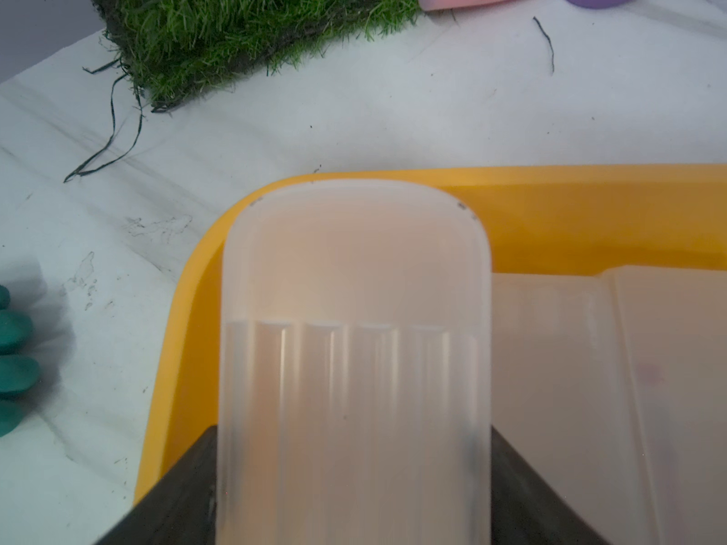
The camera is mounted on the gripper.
- What distance separates the point at (634, 342) from the camera in metres?
= 0.154
- What's the distance to the point at (619, 409) from the camera position in metres?
= 0.147
- So how far away from us is the point at (600, 480) in this picture in metres?
= 0.140
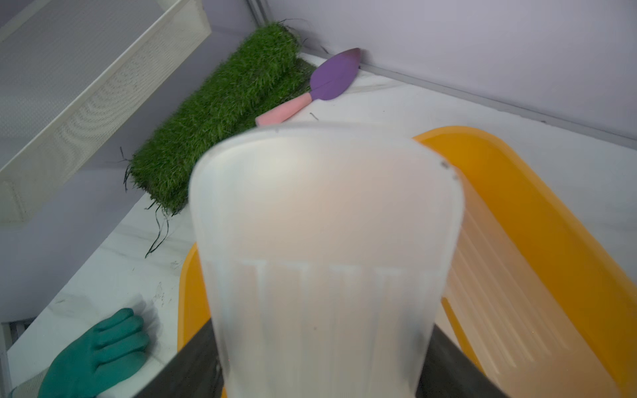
- What distance separates the point at (83, 204) from the camera in metres?
= 0.382
- What's the distance to the point at (447, 362) from the camera position in metres?
= 0.066
- So how far away from us is the trowel at (331, 80) in this picture in metres?
= 0.392
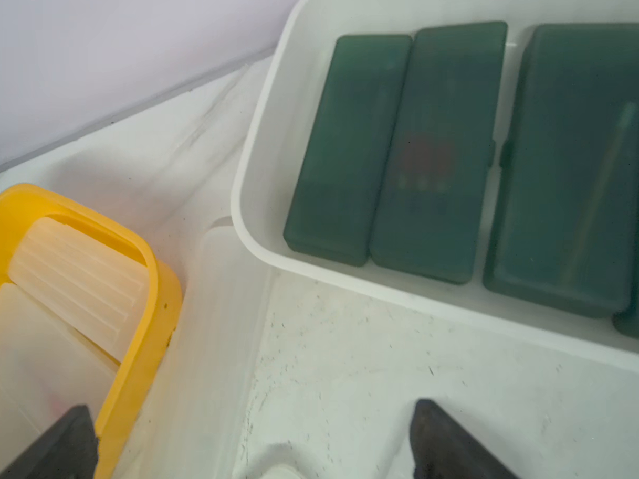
- What distance separates the white storage box at (257, 174) from the camera in metres?
= 0.279
- What's the distance to the point at (241, 477) from the camera position in metres?
= 0.273
- So how far away from us is the point at (534, 111) in this picture in metres?
= 0.285
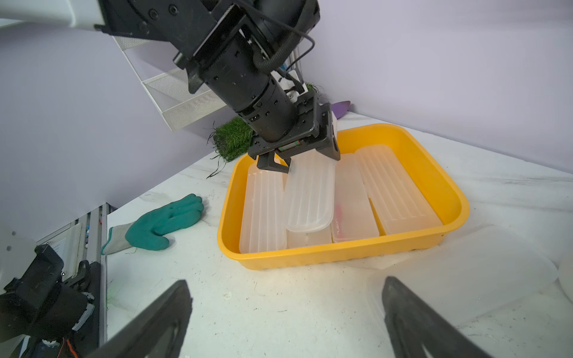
- What distance separates the teal glove at (161, 223) from the camera in metres?
= 0.436
- What's the distance to the yellow tray at (341, 257) from the camera position in metres?
= 0.300
- So how far away from us is the point at (407, 223) in this picture in metres?
= 0.312
